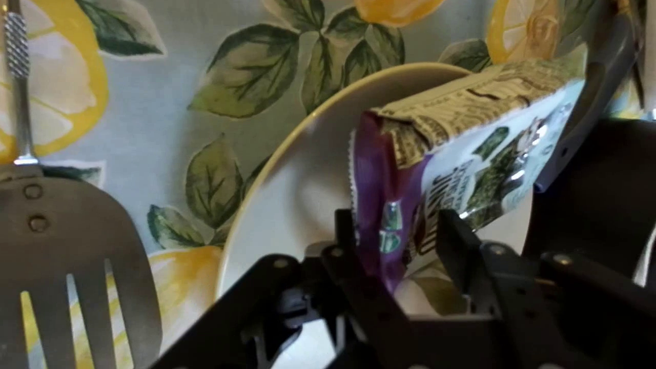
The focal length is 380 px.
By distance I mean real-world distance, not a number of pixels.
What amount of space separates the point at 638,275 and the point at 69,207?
30.3 centimetres

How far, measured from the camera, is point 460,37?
0.219m

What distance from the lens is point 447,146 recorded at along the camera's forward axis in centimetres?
12.7

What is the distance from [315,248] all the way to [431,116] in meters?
0.063

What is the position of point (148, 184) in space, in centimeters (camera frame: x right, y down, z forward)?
(-7.5, -0.1, 15.5)

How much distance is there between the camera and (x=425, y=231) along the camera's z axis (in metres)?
0.158

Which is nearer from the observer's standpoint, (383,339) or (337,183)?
(383,339)

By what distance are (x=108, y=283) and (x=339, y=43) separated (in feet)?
0.472

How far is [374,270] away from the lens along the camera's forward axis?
0.141 metres

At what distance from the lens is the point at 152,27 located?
0.139 meters

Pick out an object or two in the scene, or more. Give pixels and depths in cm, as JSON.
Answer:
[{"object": "slotted turner", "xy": [77, 231], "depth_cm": 13.9}, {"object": "packet", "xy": [474, 149], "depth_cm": 13.9}]

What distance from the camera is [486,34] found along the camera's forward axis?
0.752 ft

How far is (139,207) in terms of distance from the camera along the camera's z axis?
6.14 inches

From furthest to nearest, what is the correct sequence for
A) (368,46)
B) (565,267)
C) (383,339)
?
1. (368,46)
2. (565,267)
3. (383,339)

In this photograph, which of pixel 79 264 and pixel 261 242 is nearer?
pixel 79 264

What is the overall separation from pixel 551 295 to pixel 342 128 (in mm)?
105

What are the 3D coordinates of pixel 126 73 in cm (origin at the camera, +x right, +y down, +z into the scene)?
(-7.5, -4.2, 13.9)

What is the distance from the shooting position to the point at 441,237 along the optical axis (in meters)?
0.162
